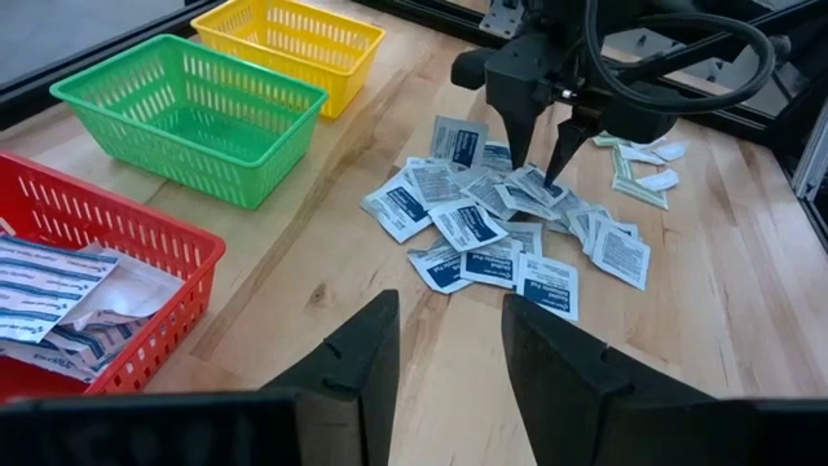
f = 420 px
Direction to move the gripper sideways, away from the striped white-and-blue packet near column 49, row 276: right.
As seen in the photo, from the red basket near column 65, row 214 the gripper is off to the right.
